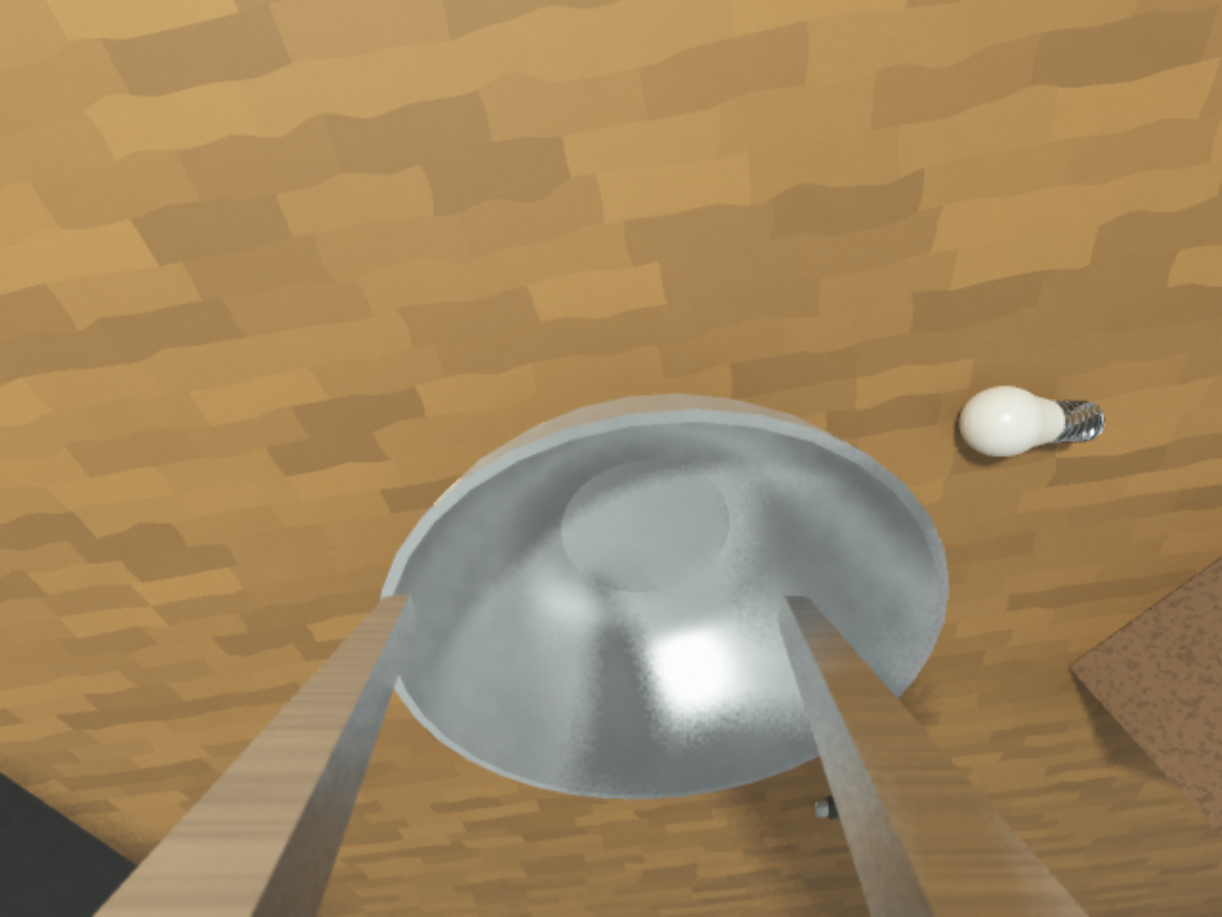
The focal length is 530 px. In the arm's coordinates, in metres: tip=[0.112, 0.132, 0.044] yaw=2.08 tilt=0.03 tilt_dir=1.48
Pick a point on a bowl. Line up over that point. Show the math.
Bowl: at (655, 595)
Going straight down, the gripper lands at: (593, 426)
Offset right in the image ~ 0.026 m
Offset up in the image ~ -0.088 m
Image right, in the arm's axes = (cos(yaw), sin(yaw)) = (cos(2.08), sin(2.08)) = (-0.487, 0.873)
Image up, in the arm's axes = (-sin(yaw), cos(yaw)) = (-0.873, -0.487)
Move = offset right * image right + offset up * image up = 0.026 * (-0.487, 0.873) + (-0.088) * (-0.873, -0.487) = (0.064, 0.066) m
Goal = tip + move = (0.112, 0.132) + (0.064, 0.066) = (0.176, 0.198) m
Distance to move = sqrt(0.064**2 + 0.066**2) = 0.092 m
Already lined up (within 0.02 m)? 0.092 >= 0.02, so no
